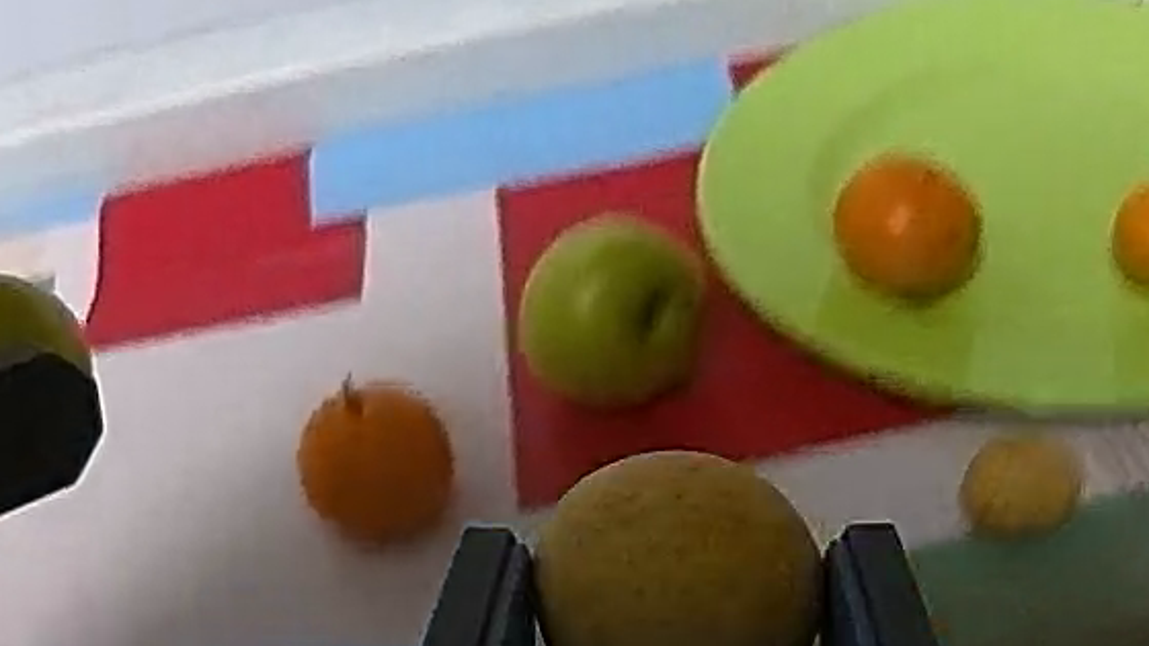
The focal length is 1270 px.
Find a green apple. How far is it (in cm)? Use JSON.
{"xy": [616, 286], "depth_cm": 32.2}
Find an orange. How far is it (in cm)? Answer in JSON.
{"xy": [901, 222], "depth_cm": 33.8}
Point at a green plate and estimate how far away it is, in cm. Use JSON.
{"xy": [1049, 101], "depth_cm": 42.6}
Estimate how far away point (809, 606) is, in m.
0.115
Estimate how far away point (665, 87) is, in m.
0.462
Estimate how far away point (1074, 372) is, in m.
0.312
